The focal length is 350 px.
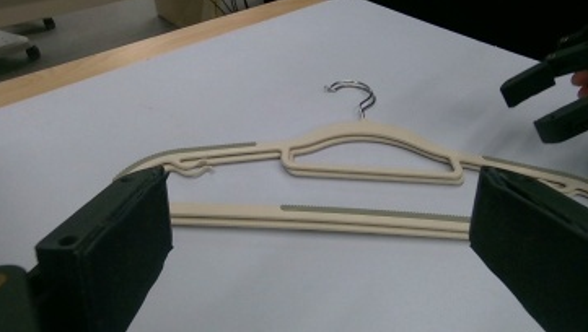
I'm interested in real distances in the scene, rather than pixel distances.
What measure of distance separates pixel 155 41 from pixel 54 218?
0.34 meters

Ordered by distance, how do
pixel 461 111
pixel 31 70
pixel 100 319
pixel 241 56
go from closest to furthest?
pixel 100 319 → pixel 461 111 → pixel 241 56 → pixel 31 70

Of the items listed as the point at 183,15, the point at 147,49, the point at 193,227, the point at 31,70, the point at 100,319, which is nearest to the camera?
the point at 100,319

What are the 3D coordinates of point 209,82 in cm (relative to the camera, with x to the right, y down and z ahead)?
(-9.6, -9.5, 39.6)

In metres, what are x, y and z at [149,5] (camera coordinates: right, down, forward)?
(-0.869, -0.961, 2.058)

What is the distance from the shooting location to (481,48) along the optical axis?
507 mm

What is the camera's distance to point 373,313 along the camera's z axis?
215 millimetres

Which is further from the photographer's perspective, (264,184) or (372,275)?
(264,184)

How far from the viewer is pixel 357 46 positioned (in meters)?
0.49

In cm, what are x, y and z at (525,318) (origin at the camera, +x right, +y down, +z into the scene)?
(14.1, 9.3, 22.0)

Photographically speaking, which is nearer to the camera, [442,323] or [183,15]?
[442,323]

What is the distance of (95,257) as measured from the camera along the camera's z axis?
63 mm

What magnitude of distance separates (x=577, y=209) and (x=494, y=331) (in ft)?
0.59

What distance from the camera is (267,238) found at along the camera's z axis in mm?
249

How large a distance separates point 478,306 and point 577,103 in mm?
160

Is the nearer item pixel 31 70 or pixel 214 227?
pixel 214 227

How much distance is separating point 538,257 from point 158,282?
206 millimetres

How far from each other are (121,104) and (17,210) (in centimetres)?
14.2

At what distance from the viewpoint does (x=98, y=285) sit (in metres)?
0.06

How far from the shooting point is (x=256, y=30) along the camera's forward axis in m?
0.50

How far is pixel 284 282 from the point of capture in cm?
22.6

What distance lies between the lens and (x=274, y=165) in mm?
305

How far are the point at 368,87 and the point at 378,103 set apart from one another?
0.106ft
